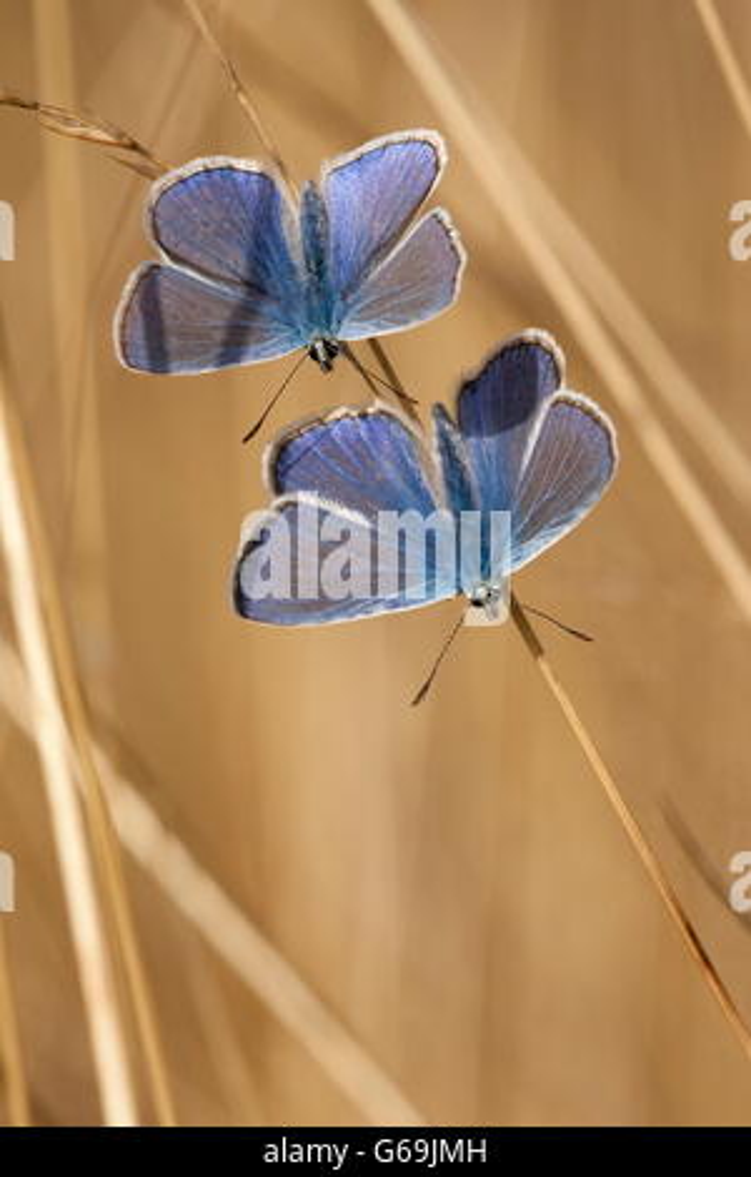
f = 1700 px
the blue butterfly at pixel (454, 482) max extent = 2.7 cm
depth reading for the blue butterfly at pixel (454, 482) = 11.3 cm
